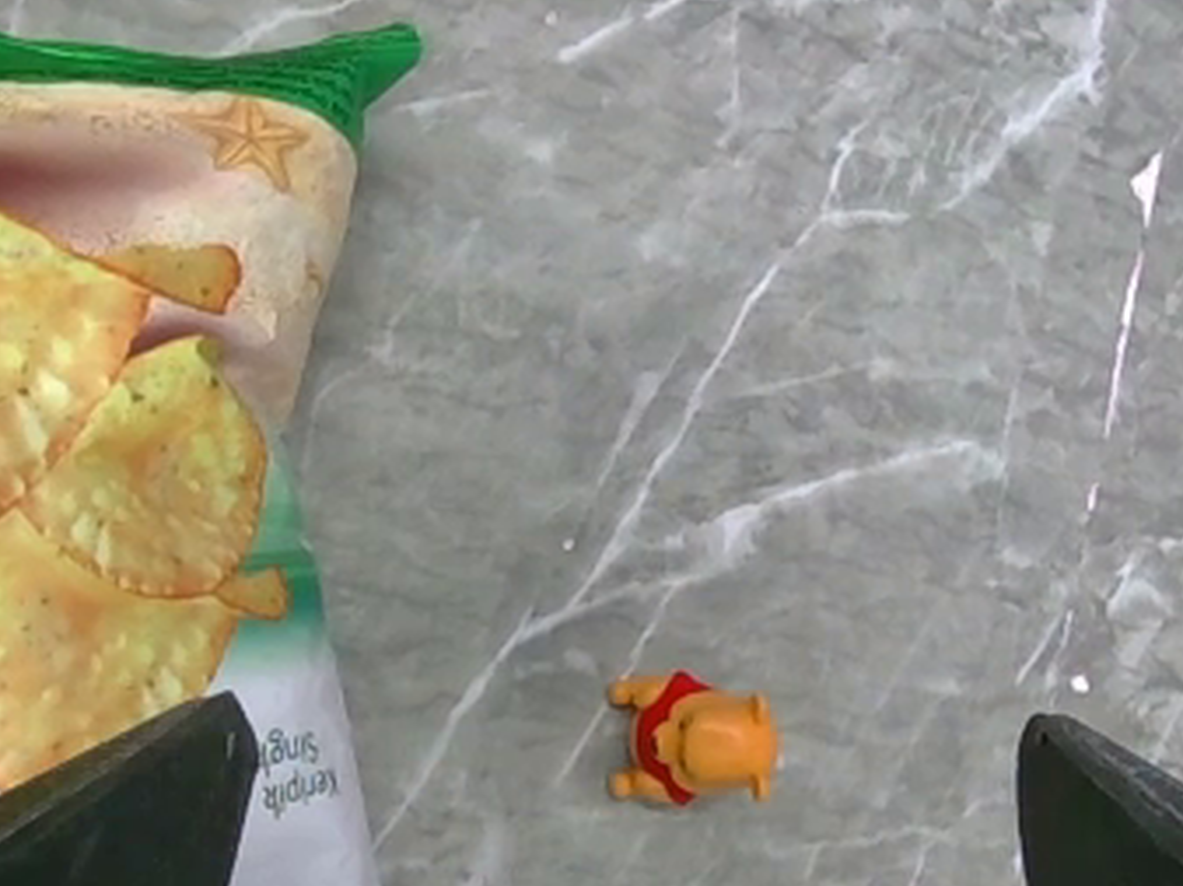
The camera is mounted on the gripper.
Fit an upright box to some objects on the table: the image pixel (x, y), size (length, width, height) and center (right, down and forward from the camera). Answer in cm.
- small orange bear figurine: [687, 737]; [3.1, 2.4, 4.6]; [2.3, 7.1, 32.2] cm

